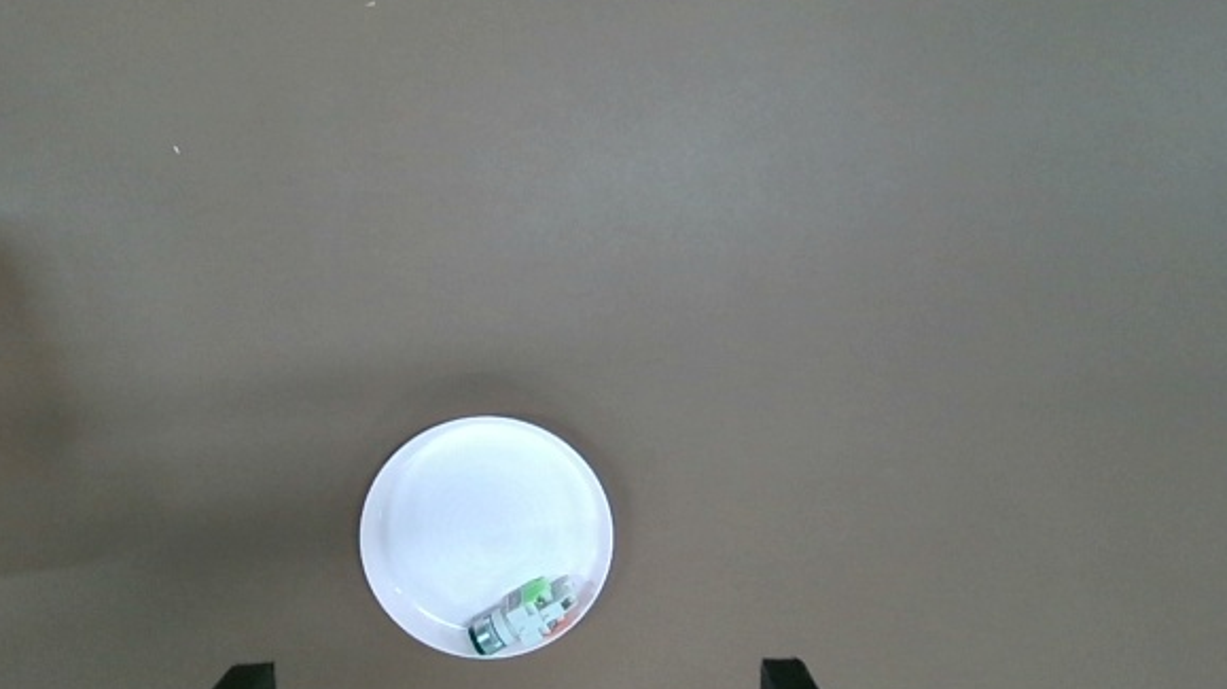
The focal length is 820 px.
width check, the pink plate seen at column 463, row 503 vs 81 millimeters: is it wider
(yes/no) Yes.
